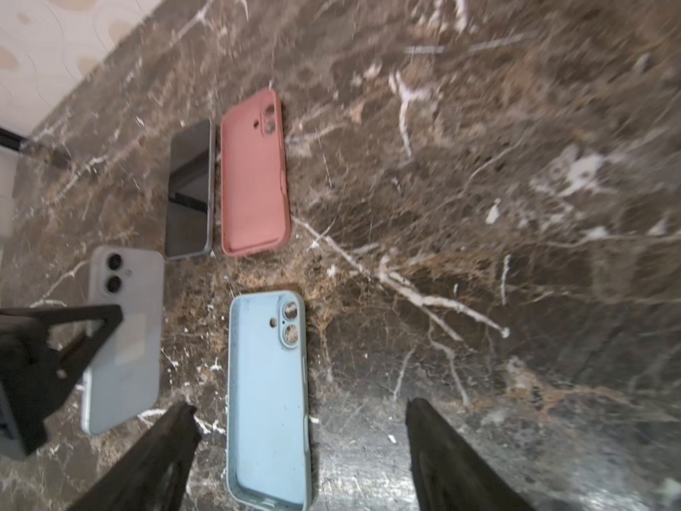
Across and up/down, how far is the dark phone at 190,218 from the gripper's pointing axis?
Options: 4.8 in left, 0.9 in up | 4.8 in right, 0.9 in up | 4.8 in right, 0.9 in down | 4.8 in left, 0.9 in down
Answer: 4.8 in left, 0.9 in down
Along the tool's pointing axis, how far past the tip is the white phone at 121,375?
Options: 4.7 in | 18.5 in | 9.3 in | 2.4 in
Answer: 4.7 in
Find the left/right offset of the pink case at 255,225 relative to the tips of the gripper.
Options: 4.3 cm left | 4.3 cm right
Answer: 4.3 cm left
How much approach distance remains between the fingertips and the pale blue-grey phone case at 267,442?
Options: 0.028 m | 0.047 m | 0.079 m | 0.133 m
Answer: 0.079 m
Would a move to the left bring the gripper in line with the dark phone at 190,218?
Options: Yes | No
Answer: Yes
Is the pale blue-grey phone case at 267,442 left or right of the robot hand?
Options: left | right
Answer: left
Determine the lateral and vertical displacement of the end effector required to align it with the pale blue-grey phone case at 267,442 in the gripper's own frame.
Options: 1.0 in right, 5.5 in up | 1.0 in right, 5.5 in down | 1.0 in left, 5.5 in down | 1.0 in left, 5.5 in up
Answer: 1.0 in left, 5.5 in down
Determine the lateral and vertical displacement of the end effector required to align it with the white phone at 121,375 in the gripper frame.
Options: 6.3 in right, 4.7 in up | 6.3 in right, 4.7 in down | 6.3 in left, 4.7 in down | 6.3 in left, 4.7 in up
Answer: 6.3 in left, 4.7 in down
